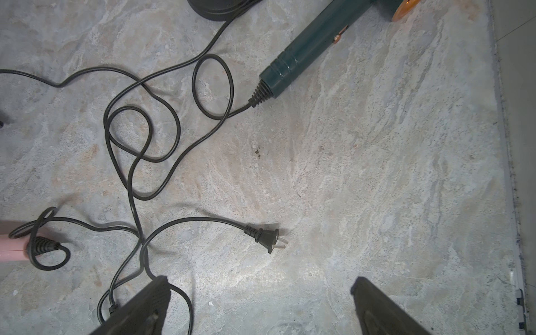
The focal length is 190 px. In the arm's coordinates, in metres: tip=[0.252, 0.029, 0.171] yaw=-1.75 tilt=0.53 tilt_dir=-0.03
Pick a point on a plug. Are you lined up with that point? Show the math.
Plug: at (267, 237)
Going straight down, the gripper lands at: (271, 225)
Gap right in the picture ≈ -0.004 m
Gap up in the picture ≈ -0.012 m
Picture right, in the arm's axes = (cos(yaw), sin(yaw)) = (cos(-1.75), sin(-1.75)) = (-0.178, -0.984)
Picture up, in the arm's axes = (-sin(yaw), cos(yaw)) = (0.984, -0.178)
Move = gap right · picture right + gap up · picture up = -0.004 · (-0.178, -0.984) + (-0.012) · (0.984, -0.178) = (-0.011, 0.006) m
Target = tip + move = (0.252, 0.029) + (-0.011, 0.006) = (0.241, 0.035) m
Distance to move = √((-0.011)² + 0.006²) = 0.013 m
Lined up (within 0.02 m)? 0.013 < 0.02, so yes
